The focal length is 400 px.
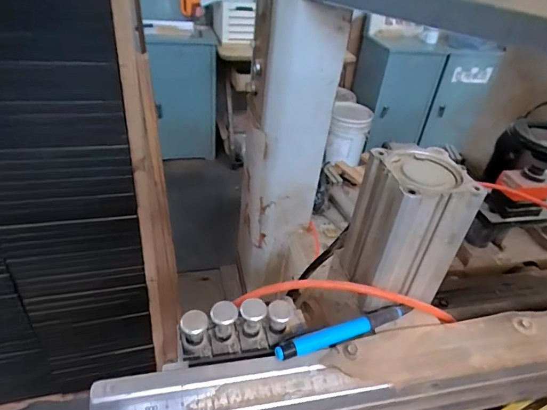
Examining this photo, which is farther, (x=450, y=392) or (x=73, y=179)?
(x=73, y=179)

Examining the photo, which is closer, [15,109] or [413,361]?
[413,361]

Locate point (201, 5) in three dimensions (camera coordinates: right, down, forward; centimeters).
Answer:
(-45.1, -125.8, 254.4)

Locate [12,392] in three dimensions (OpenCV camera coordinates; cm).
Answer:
(-49.4, 35.5, 76.7)

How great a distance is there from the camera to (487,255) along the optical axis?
2.303 ft

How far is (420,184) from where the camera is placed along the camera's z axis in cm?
28.2

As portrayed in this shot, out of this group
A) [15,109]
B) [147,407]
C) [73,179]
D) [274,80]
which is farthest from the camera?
[274,80]

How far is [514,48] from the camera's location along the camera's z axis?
3.314ft

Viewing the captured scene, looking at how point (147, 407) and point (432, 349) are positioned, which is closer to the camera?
point (147, 407)

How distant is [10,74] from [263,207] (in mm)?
588

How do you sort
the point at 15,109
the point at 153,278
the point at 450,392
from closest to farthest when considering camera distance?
1. the point at 450,392
2. the point at 15,109
3. the point at 153,278

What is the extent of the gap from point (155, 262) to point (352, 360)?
446 millimetres

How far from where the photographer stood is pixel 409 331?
32.0 centimetres

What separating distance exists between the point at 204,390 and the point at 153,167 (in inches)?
13.87

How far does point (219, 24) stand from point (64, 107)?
2.462 meters

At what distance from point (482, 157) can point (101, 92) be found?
43.95 inches

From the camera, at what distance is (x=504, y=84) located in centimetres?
108.0

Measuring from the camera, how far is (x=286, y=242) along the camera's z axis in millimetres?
984

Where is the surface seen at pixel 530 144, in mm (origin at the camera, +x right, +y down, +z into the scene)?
(377, -89, 594)

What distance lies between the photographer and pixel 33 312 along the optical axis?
25.70 inches

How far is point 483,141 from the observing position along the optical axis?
1191 millimetres

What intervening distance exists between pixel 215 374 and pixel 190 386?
0.018 meters

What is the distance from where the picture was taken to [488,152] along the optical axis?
3.948 ft
